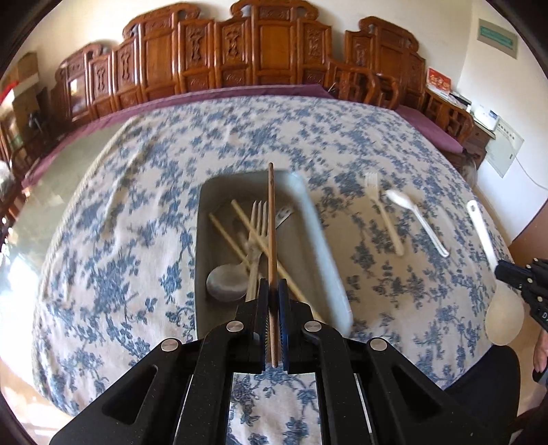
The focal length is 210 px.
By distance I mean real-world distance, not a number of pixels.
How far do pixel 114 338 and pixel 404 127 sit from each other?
0.87 metres

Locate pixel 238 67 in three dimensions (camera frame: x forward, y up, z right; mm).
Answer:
(950, 975, -207)

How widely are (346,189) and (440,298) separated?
225 millimetres

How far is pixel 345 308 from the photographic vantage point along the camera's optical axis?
0.514 ft

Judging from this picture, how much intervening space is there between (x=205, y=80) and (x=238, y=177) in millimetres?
1162

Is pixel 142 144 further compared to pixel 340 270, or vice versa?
pixel 142 144

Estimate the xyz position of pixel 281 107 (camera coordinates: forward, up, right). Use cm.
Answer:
(52.3, 35.6, 2.3)

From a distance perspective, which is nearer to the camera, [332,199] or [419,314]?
[419,314]

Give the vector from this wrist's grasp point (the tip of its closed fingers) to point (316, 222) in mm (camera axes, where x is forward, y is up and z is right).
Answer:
(80, 46, 44)

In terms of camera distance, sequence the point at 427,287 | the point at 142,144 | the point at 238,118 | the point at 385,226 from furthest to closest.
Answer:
the point at 238,118, the point at 142,144, the point at 385,226, the point at 427,287

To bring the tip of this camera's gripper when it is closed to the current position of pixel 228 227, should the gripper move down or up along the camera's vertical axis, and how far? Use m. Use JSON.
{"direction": "up", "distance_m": 0.042}

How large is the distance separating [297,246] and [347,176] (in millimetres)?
180

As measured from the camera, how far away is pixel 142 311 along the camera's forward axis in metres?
0.19

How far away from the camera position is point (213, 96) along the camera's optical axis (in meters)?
0.91

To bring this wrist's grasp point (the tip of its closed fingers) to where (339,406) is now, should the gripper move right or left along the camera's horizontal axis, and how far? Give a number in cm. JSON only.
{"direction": "right", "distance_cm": 1.8}

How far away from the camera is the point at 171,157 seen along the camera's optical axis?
1.190 ft

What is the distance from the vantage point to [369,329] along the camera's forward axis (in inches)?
7.68

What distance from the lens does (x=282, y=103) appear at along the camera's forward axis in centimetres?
54.6

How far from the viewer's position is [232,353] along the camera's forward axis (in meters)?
0.07

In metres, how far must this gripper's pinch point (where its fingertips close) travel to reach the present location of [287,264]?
0.11

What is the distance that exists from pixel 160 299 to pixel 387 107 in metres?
1.06

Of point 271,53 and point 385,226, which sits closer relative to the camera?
point 385,226

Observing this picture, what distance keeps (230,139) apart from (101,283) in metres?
0.36

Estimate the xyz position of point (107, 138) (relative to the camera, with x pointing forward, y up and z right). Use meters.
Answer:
(0.449, 0.292, -0.515)

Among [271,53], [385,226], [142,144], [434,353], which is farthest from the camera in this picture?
[271,53]

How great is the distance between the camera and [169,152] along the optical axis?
14.72 inches

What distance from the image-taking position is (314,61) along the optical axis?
37.64 inches
